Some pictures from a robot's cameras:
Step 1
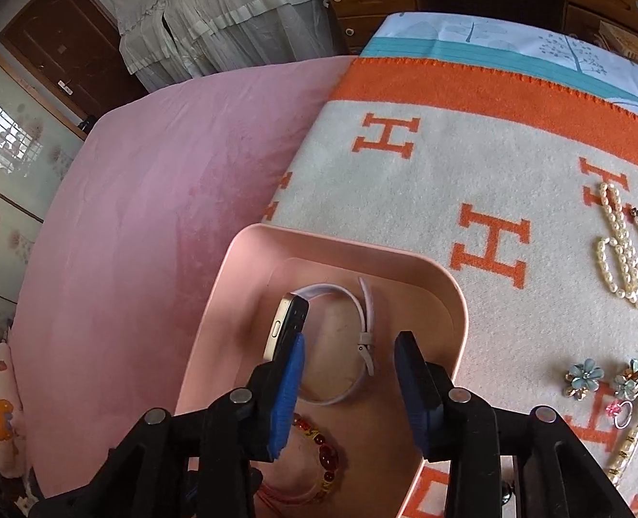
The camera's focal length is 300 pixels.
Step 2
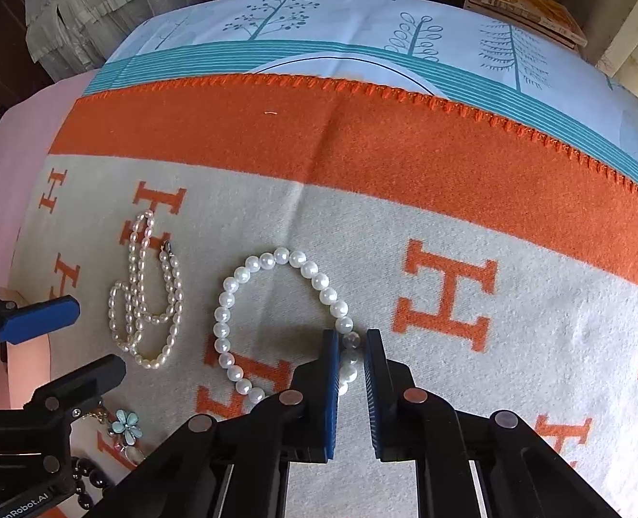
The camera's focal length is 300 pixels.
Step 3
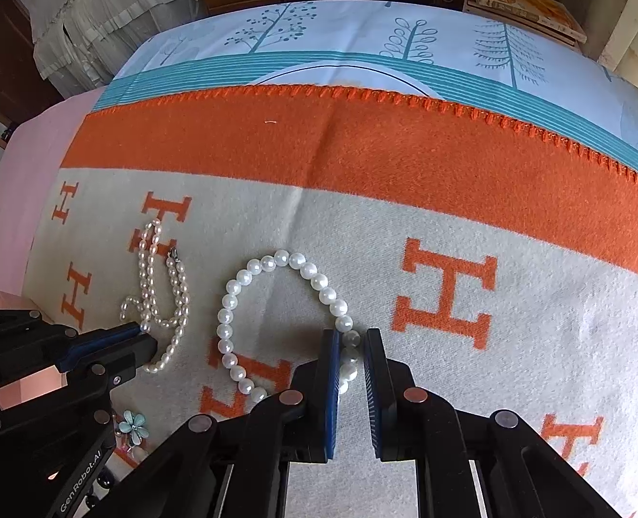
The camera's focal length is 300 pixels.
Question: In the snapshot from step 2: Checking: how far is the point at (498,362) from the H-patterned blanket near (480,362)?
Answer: Around 1 centimetre, point to point.

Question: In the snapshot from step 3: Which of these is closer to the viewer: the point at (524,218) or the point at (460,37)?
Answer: Should be the point at (524,218).

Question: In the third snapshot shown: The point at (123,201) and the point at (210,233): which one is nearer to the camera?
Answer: The point at (210,233) is closer to the camera.

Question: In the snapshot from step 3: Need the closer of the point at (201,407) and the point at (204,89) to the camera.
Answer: The closer one is the point at (201,407).

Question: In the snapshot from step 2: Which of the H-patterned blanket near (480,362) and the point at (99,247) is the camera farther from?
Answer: The point at (99,247) is more distant.

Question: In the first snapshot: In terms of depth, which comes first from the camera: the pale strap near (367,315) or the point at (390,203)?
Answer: Pretty sure it's the pale strap near (367,315).

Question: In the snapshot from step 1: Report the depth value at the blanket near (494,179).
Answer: 16 centimetres, roughly.

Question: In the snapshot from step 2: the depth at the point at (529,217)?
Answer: About 13 centimetres from the camera.

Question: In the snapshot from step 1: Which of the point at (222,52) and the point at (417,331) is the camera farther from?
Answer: The point at (222,52) is the farther one.

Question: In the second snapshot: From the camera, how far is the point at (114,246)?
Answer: The depth is 16 centimetres.

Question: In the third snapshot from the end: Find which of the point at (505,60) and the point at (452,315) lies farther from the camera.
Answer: The point at (505,60) is more distant.

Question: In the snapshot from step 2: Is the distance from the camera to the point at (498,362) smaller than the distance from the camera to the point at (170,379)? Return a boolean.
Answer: true

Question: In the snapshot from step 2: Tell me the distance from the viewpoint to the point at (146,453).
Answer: That's 13 centimetres.

